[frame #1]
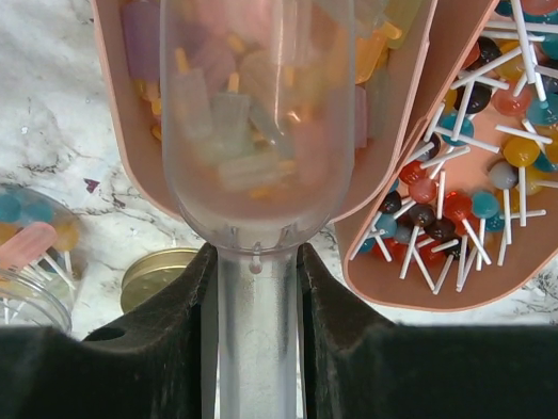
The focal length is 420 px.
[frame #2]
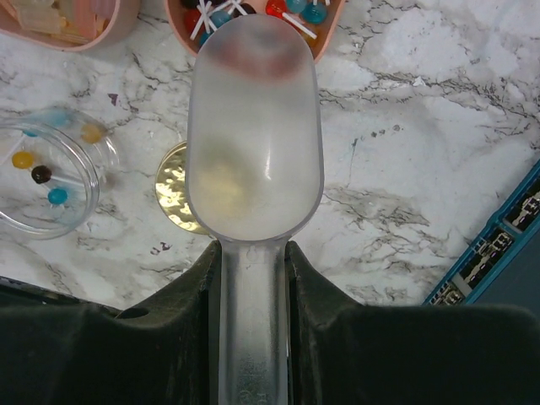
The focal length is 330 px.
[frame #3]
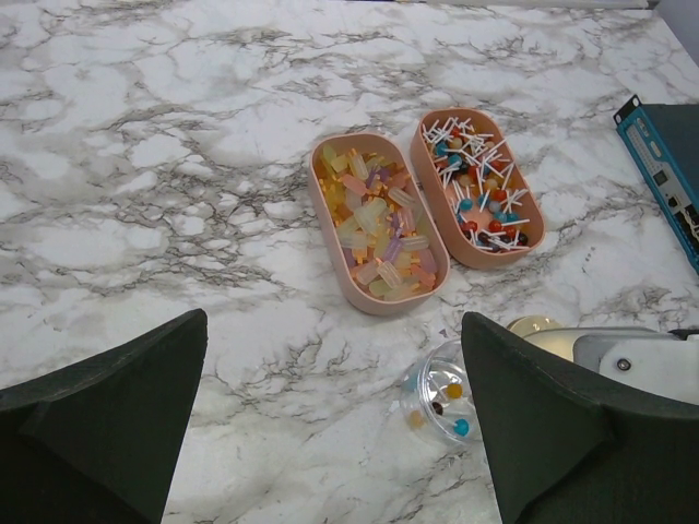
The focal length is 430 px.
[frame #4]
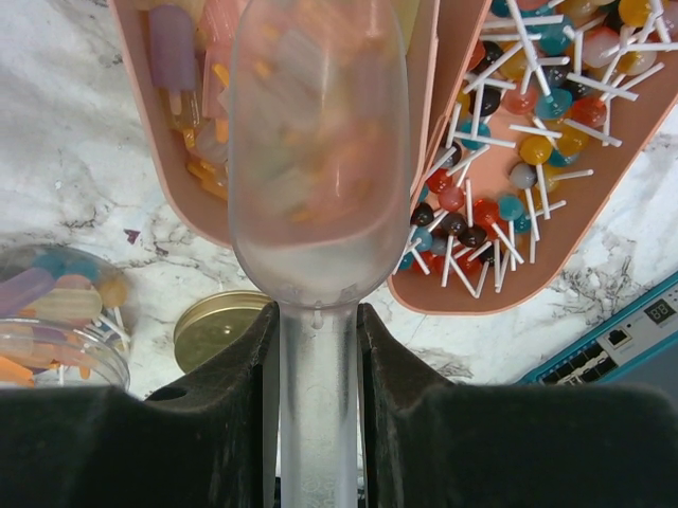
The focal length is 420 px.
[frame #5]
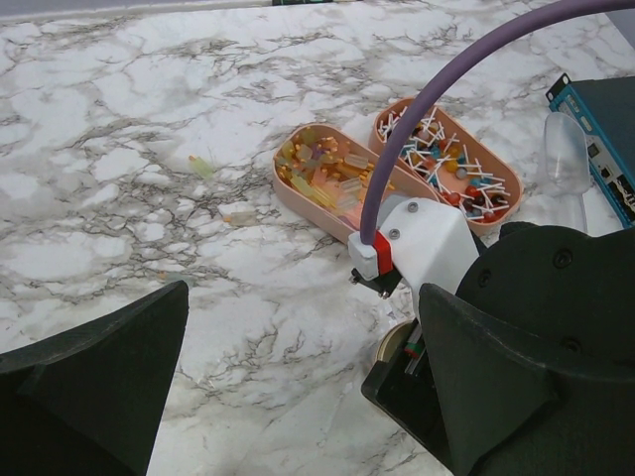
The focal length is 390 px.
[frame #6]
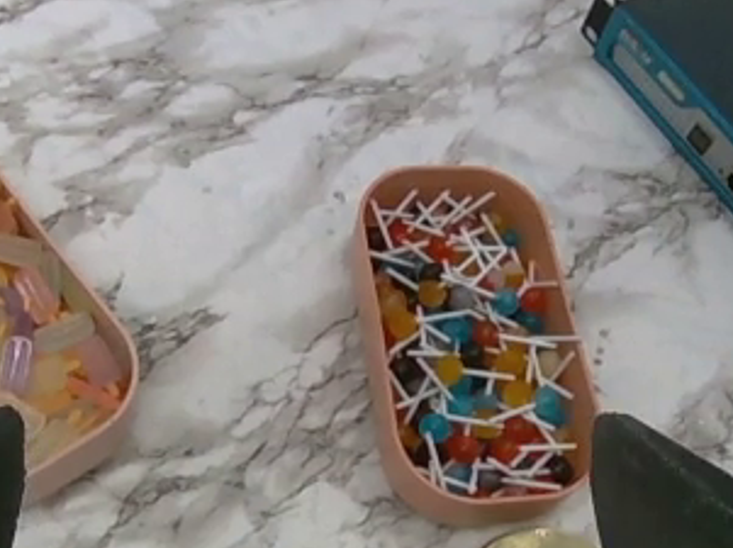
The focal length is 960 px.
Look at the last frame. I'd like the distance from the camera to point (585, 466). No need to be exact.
45 centimeters
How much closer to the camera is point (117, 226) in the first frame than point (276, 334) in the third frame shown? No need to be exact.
16 centimeters
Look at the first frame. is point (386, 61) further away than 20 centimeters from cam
no
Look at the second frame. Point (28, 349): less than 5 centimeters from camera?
yes
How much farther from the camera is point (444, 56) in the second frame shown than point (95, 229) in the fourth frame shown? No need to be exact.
4 centimeters
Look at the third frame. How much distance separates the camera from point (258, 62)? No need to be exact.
53 centimeters
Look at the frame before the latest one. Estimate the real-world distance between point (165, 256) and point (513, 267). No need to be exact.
36 centimeters
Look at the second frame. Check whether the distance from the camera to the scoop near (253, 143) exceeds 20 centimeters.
no
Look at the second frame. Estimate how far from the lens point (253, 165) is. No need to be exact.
13 centimeters
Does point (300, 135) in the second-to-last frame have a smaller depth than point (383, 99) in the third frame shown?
yes
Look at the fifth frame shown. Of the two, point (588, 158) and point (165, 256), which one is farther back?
point (588, 158)
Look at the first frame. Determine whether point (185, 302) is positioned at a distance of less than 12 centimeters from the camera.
yes
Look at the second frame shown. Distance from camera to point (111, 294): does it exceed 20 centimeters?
yes
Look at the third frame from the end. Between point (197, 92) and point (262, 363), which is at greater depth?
point (197, 92)
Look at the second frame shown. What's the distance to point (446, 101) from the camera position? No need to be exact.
26 centimeters
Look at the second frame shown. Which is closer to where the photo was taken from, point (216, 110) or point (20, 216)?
point (216, 110)
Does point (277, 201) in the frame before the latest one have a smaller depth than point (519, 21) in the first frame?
no
